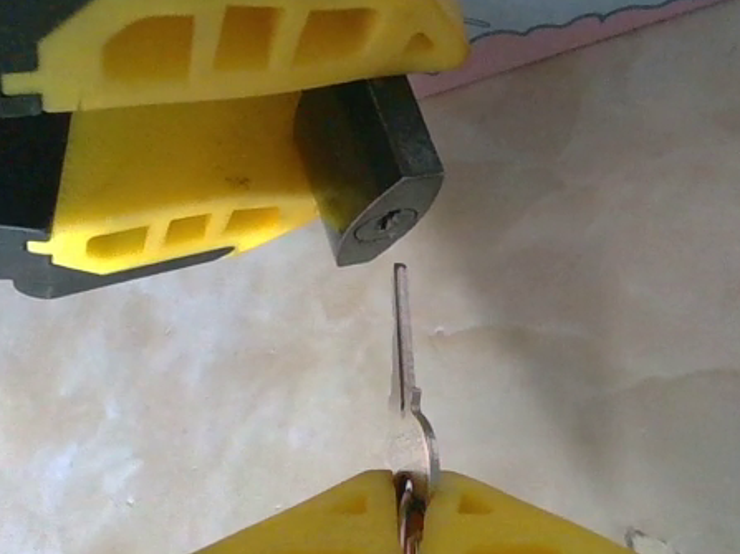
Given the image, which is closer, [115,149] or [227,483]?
[115,149]

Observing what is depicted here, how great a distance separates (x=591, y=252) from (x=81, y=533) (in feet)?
0.47

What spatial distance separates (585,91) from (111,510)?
14.9 cm

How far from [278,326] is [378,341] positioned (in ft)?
0.10

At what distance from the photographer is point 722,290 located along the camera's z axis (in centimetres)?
9.8

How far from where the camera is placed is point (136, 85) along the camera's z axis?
6.8 cm

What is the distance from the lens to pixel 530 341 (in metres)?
0.12

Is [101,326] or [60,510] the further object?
[101,326]

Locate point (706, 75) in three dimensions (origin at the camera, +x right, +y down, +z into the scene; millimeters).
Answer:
(60, -36, 113)

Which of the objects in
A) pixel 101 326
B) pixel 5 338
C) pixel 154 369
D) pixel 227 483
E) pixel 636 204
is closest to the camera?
pixel 636 204

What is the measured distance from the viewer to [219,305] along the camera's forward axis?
0.562 ft

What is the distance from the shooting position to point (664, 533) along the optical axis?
91 mm

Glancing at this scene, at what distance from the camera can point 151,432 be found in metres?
0.17

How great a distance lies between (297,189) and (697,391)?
0.07 m

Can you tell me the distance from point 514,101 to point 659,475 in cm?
8.1

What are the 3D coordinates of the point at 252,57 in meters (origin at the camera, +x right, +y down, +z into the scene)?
(-0.013, -0.025, 0.073)

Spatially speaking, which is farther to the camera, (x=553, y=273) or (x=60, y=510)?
(x=60, y=510)

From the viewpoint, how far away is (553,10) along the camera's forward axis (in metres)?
0.13

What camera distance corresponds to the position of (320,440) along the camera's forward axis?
13.5 centimetres

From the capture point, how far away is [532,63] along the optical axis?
0.14 m

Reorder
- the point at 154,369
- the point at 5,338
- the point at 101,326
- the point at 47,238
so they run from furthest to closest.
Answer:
1. the point at 5,338
2. the point at 101,326
3. the point at 154,369
4. the point at 47,238

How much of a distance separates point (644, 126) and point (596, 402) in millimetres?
52

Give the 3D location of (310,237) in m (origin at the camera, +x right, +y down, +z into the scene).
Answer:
(-0.014, -0.010, 0.160)
